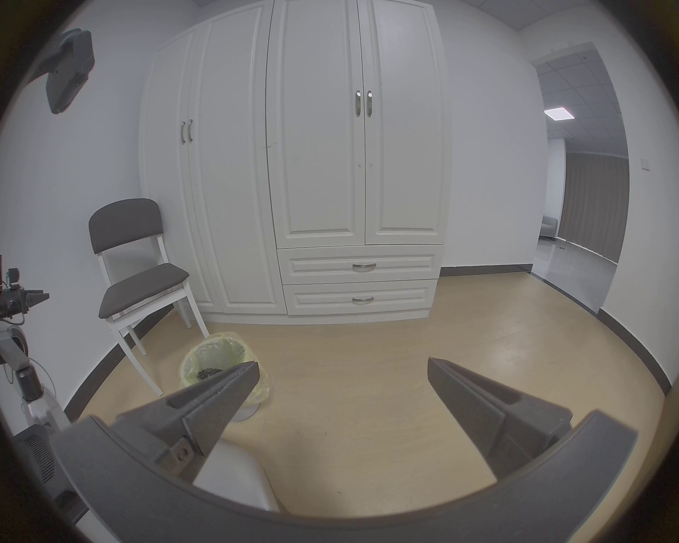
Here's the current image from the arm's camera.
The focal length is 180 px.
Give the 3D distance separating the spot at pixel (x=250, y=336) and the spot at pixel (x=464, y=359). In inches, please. 42.3 in
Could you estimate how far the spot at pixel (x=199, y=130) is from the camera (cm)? 56.0 cm
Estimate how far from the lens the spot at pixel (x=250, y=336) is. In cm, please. 89.6 cm
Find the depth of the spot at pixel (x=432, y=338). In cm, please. 84.6 cm
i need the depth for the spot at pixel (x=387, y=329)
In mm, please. 939 mm
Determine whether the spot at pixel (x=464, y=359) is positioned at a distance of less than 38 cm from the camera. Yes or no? no
